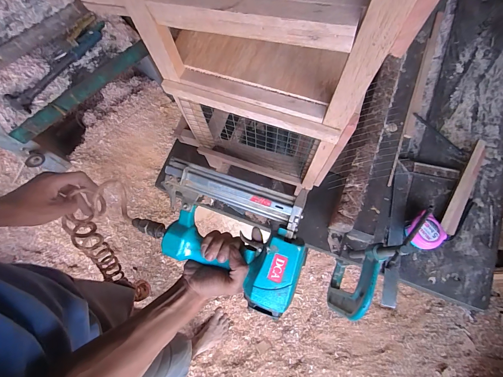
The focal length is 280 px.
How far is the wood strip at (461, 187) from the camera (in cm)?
58.4
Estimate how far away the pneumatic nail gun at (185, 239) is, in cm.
39.0
